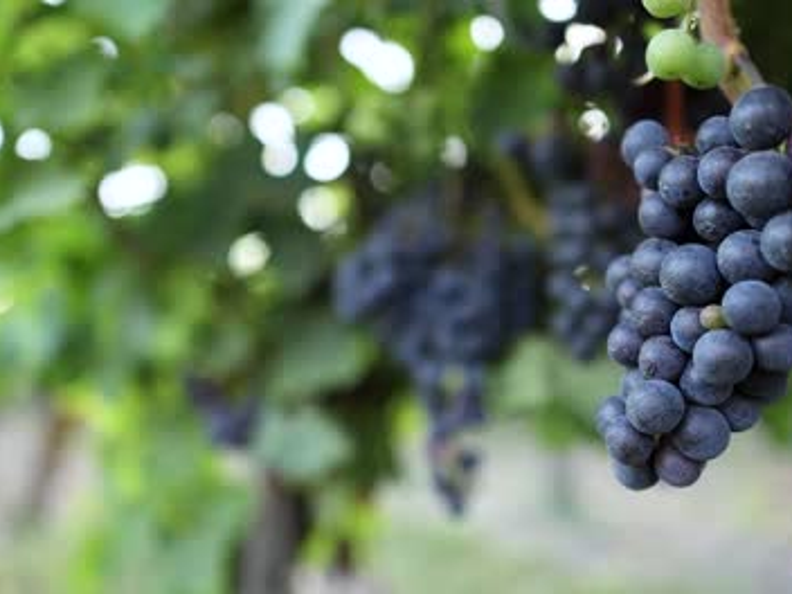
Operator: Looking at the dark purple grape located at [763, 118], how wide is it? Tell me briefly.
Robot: My estimate is 14 mm.
